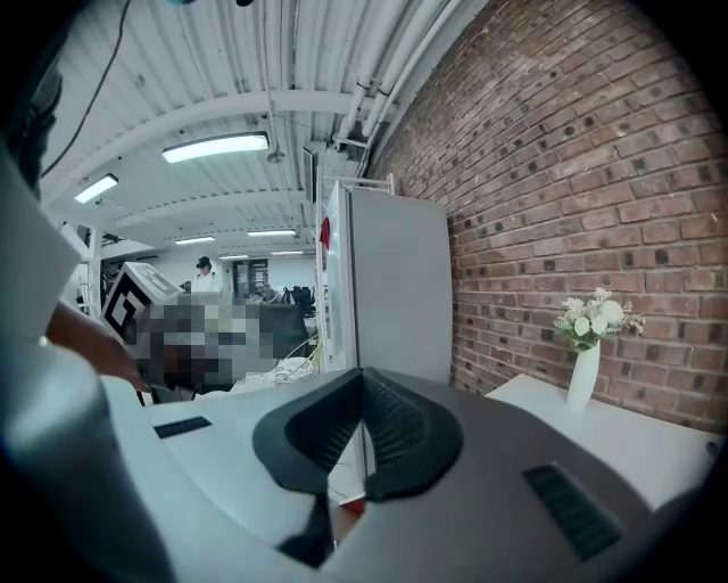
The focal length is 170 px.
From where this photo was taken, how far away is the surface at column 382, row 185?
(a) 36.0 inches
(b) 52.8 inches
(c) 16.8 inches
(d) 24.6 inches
b
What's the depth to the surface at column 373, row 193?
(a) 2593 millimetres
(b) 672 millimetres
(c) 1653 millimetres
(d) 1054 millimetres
b
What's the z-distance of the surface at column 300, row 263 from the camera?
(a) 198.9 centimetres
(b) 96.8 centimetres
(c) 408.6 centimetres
c
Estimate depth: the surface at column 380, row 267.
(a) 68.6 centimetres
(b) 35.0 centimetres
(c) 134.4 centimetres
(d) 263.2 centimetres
a
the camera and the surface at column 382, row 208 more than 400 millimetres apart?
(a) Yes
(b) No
a
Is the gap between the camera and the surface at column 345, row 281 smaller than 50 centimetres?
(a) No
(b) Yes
a
